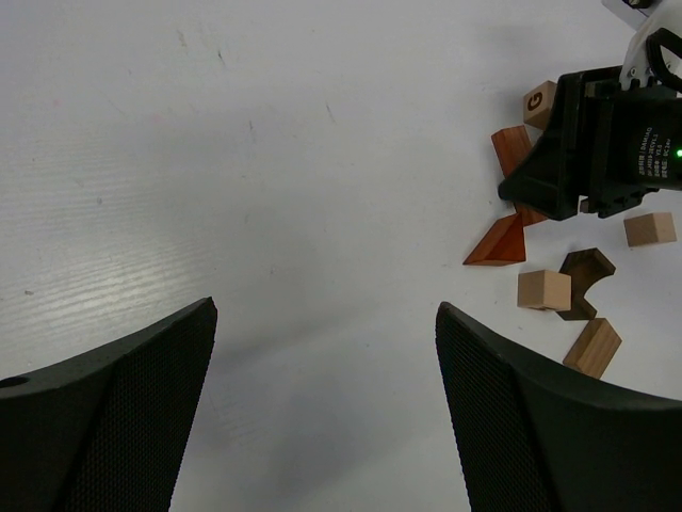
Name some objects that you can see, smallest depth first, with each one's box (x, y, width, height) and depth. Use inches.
- red triangular wooden block: [464, 213, 62, 54]; 13.1 in
- wooden cube block: [518, 270, 53, 41]; 13.3 in
- wooden cube block: [564, 318, 57, 61]; 14.6 in
- brown wooden arch block: [557, 247, 59, 74]; 14.8 in
- wooden cube block: [624, 212, 53, 35]; 16.0 in

